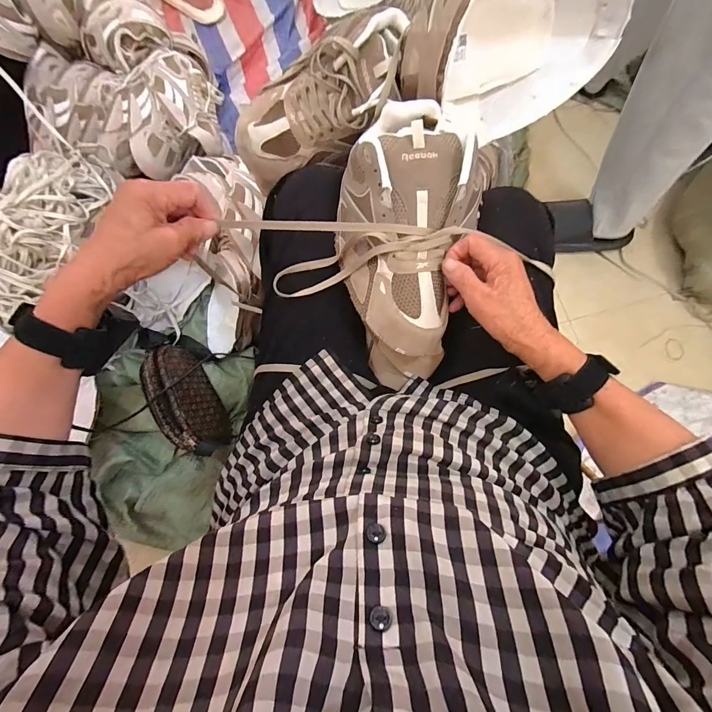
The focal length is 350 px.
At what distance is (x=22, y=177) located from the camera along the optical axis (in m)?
0.600

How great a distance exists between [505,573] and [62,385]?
0.352 meters

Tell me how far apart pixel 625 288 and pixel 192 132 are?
1.065m

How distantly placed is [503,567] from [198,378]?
2.263 feet

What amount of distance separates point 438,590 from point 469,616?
1.8 cm

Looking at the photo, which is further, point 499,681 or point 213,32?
point 213,32

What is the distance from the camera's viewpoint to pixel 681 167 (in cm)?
69.3

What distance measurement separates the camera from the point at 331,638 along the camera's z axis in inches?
6.84

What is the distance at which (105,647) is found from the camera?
6.88 inches

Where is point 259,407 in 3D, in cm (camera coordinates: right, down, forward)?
(-10.9, 5.8, 39.0)

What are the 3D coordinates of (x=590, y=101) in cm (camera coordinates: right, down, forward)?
(68.7, -74.9, 101.8)

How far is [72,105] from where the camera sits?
73.7cm

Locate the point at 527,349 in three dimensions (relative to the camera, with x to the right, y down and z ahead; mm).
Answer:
(151, -6, 306)

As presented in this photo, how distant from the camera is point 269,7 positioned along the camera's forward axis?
1.079m

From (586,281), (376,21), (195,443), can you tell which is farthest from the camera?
(586,281)

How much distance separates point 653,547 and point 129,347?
918 millimetres

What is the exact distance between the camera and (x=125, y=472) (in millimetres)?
735

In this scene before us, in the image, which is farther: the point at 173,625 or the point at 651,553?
the point at 651,553

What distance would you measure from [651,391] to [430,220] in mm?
798

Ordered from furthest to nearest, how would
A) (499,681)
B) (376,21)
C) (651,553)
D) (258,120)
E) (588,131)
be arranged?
1. (588,131)
2. (258,120)
3. (376,21)
4. (651,553)
5. (499,681)

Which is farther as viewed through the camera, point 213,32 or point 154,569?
point 213,32

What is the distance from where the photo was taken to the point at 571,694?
0.149 meters

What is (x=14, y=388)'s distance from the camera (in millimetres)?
264
